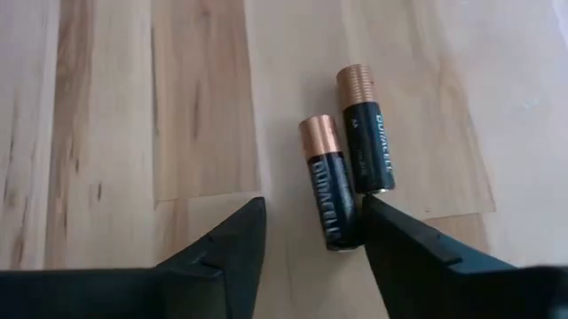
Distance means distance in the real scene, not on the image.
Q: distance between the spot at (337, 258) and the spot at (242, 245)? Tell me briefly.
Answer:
approx 45 mm
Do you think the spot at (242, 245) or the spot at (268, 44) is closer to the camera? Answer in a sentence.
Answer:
The spot at (242, 245) is closest.
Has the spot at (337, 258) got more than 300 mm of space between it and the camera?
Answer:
no
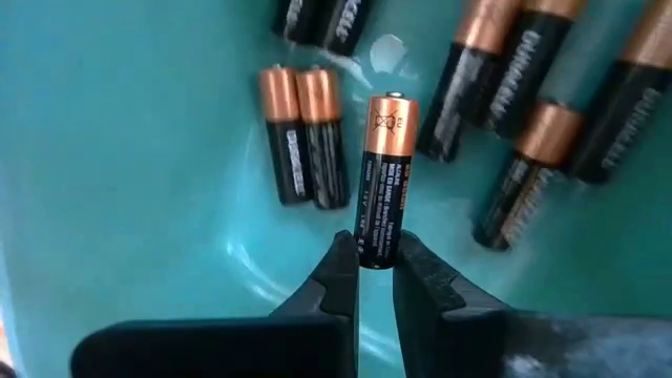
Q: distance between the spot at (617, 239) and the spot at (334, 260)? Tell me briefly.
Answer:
approx 92 mm
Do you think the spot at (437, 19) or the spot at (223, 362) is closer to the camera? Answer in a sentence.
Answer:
The spot at (223, 362) is closest.
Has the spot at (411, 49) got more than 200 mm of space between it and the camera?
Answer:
no
